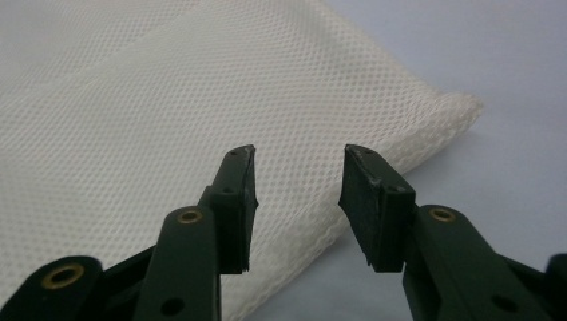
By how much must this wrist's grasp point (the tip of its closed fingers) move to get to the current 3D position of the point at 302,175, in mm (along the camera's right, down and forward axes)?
(1, 1, 30)

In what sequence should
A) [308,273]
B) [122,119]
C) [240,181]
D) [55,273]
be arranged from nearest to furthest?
[55,273] < [240,181] < [308,273] < [122,119]

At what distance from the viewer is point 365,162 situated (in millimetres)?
86

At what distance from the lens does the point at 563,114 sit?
0.14 metres

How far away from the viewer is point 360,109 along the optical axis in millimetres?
165

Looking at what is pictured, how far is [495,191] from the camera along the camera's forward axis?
13.4cm

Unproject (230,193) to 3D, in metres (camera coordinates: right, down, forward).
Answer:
(-0.013, 0.008, 0.073)

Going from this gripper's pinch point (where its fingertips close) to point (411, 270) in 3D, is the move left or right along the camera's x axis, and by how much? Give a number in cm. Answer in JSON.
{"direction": "right", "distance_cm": 2.2}

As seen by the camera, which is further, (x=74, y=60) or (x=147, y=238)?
(x=74, y=60)

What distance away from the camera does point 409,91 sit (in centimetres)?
16.4

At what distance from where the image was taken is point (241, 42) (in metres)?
0.21

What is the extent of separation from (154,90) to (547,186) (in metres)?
0.23

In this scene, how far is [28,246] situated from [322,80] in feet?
0.61

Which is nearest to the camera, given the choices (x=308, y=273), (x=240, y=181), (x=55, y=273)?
(x=55, y=273)

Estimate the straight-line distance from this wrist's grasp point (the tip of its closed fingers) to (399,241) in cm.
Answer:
4.6

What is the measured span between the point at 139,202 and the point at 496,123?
19.3cm

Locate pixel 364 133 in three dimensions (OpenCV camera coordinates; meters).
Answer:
(0.043, -0.014, 0.155)

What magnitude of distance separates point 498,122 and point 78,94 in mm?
271

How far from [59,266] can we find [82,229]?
11.4 centimetres

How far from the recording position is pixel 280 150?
156mm

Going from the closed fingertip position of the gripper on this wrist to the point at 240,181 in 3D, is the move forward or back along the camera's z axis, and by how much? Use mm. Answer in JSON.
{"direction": "back", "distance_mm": 33}

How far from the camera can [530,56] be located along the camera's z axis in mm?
161

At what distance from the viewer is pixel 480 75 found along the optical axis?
0.16 m

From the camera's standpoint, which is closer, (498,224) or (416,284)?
(416,284)

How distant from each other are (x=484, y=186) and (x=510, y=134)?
0.03 meters

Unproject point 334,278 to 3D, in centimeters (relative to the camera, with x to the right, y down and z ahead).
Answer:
(2.3, 5.3, 12.8)

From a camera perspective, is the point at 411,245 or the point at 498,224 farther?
the point at 498,224
